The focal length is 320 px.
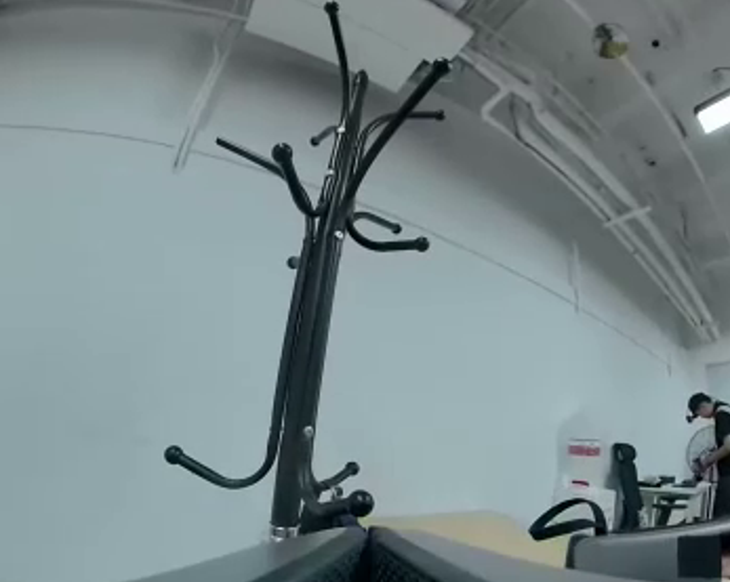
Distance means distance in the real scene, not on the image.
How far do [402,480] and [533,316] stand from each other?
58.37 inches

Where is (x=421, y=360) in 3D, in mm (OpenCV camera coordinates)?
(284, 338, 1543)

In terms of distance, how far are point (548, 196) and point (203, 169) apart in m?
2.75

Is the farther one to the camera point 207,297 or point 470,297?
point 470,297

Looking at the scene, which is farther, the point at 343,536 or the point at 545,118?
the point at 545,118

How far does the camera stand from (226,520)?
913 millimetres

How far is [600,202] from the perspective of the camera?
2289 millimetres

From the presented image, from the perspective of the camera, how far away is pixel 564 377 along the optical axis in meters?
2.08

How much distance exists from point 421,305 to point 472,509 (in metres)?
1.14

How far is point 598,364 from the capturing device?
2378mm

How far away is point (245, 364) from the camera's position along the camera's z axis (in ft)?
3.83

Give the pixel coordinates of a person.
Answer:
[722, 448]

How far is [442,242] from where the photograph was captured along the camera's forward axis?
1.90m

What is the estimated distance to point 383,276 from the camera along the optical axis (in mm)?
1614

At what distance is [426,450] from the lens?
138.0cm

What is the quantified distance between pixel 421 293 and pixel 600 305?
7.128ft

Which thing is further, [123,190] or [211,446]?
[123,190]

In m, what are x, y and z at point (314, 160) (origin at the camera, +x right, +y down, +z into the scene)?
(-0.259, -0.688, 1.685)
